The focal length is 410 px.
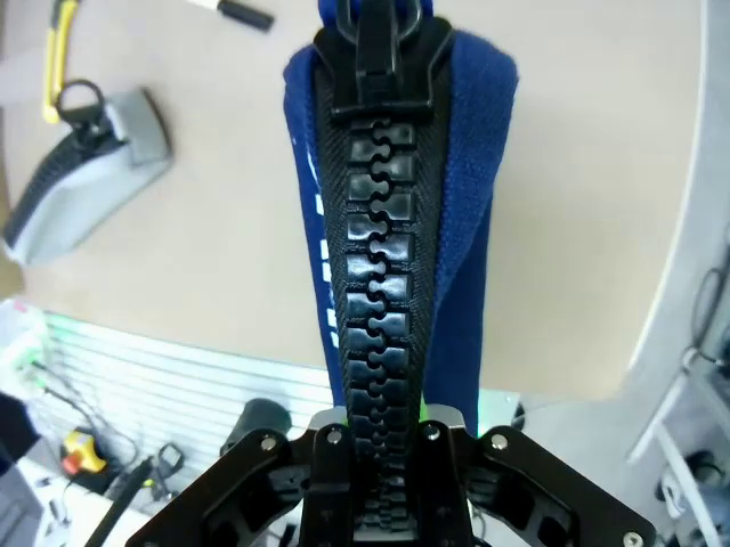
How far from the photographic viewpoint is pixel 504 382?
371mm

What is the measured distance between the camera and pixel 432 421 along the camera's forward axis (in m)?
0.119

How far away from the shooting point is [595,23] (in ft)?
0.775

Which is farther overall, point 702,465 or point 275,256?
point 702,465

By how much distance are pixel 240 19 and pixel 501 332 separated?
13.30 inches

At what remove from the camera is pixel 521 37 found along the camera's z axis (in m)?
0.252

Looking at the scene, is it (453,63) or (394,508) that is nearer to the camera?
(453,63)

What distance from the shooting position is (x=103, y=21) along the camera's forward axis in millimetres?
276

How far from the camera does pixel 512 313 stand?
1.123ft

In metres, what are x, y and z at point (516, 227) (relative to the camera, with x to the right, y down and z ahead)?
(0.119, -0.043, 0.312)

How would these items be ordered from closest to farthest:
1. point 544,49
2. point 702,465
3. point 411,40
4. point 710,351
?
1. point 411,40
2. point 544,49
3. point 710,351
4. point 702,465

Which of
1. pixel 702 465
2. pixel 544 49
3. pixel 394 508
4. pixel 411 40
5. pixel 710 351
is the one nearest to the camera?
pixel 411 40

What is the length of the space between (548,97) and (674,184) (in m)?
0.136

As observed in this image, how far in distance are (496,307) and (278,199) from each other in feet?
0.666

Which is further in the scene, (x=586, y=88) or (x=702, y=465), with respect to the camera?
(x=702, y=465)

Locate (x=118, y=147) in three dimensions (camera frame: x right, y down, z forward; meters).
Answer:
(-0.181, -0.098, 0.256)

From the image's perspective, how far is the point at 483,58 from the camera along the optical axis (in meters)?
0.084

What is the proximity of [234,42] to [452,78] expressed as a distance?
273 mm

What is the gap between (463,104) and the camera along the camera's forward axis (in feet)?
0.276

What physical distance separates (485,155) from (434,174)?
16mm

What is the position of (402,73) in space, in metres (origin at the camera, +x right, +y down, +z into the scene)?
(0.008, -0.043, 0.078)

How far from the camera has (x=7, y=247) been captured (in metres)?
0.286

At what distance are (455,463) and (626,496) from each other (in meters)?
2.258
